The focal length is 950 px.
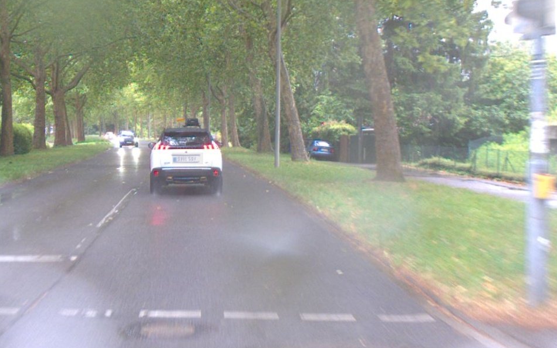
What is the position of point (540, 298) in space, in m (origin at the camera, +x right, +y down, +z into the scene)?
(2.23, 1.01, 8.24)

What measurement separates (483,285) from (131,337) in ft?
11.1

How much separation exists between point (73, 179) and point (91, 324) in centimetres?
2038

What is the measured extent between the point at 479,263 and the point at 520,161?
99.1 feet

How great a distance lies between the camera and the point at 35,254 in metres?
11.3

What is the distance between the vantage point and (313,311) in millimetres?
8176

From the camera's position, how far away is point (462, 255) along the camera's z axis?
1066 centimetres

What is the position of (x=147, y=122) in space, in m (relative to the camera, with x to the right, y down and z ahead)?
(-3.02, -1.13, 21.73)

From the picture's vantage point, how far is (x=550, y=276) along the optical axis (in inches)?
320

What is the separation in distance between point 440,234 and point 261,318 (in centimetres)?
499

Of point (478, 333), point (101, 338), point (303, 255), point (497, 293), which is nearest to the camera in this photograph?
point (101, 338)

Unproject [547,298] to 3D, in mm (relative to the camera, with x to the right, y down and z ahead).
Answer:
(2268, 1000, 8160)

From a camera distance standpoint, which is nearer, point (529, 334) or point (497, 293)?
point (529, 334)

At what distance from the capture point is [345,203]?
1754cm

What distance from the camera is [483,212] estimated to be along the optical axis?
52.4ft

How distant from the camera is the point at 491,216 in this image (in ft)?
49.8

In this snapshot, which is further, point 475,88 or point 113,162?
point 475,88

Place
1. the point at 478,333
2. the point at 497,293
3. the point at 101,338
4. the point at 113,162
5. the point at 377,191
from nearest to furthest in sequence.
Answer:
the point at 101,338 < the point at 478,333 < the point at 497,293 < the point at 377,191 < the point at 113,162

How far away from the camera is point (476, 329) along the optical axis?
7709mm

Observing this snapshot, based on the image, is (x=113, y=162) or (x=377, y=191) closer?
(x=377, y=191)

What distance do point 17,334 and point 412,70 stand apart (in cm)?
4956

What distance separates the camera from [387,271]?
10513 mm

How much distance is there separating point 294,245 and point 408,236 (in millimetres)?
1480
